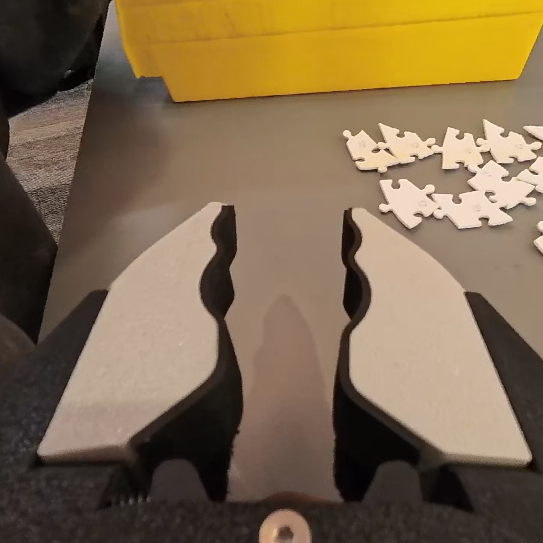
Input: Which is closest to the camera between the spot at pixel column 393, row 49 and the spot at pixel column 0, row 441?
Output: the spot at pixel column 0, row 441
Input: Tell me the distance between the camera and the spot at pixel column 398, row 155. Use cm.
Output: 26.0 cm
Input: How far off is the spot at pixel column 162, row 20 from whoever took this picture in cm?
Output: 27.6 cm
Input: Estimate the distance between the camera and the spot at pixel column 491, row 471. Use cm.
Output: 6.1 cm
